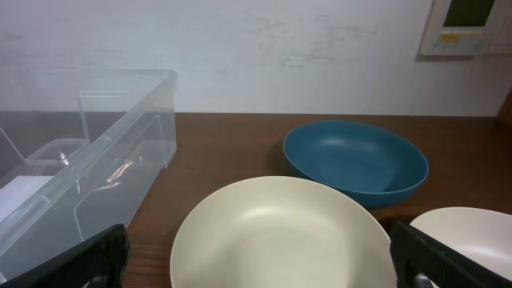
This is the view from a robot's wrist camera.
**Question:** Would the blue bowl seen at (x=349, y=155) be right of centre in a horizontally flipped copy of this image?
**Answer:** No

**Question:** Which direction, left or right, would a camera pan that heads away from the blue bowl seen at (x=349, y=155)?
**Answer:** Left

